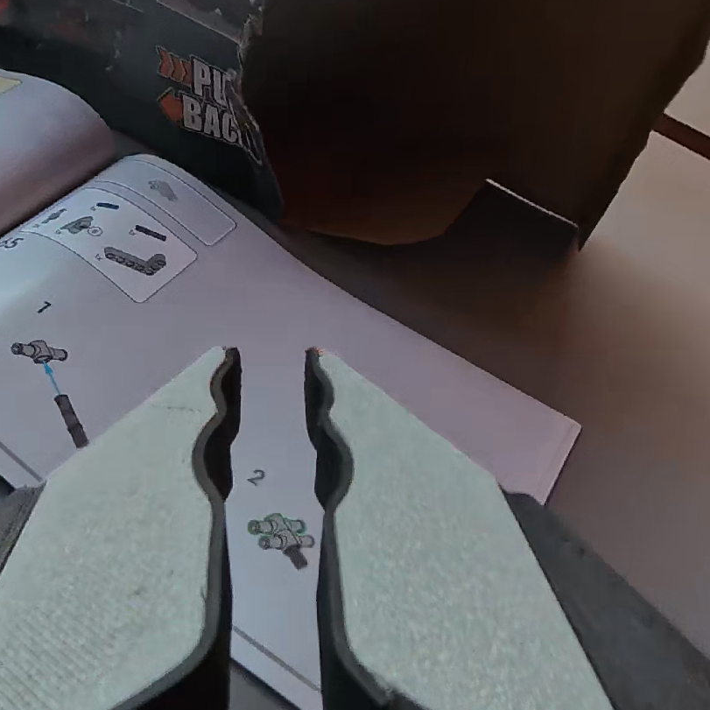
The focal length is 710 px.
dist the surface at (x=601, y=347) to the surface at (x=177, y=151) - 17.3 cm
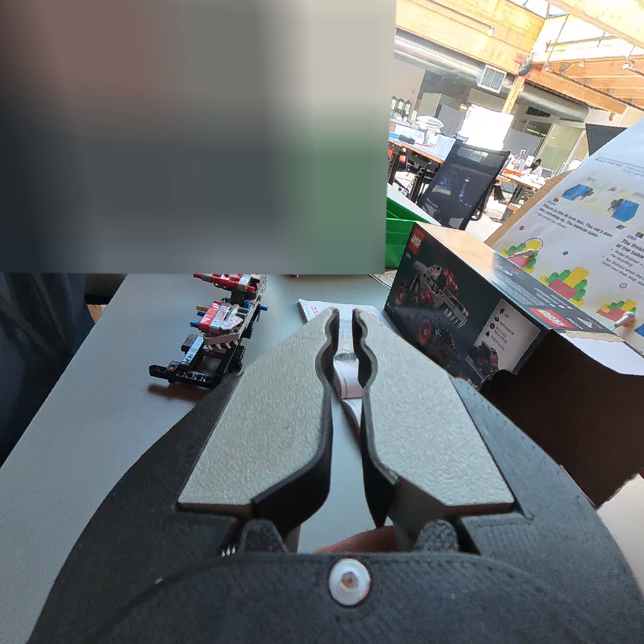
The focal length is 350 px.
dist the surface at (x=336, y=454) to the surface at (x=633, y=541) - 27.7 cm
